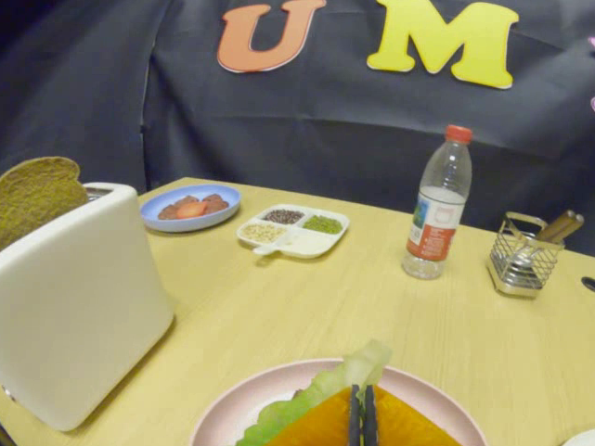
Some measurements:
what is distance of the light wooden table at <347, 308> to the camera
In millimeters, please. 328 millimeters
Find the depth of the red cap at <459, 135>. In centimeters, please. 29.1 centimeters
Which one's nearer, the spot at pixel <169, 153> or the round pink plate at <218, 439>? The round pink plate at <218, 439>
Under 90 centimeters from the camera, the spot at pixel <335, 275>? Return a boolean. True
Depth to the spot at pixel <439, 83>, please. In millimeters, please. 570 millimeters
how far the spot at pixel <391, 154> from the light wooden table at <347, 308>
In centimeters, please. 48.5 centimeters
